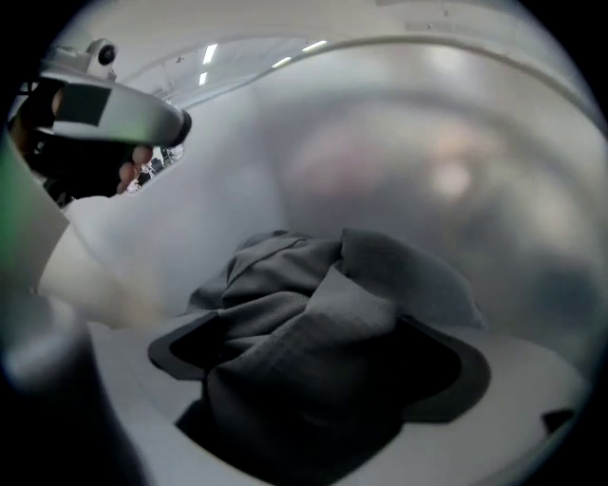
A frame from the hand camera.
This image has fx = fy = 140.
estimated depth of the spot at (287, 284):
10.3 centimetres
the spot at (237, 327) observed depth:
7.8 centimetres
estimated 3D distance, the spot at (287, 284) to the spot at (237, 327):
4.5 centimetres
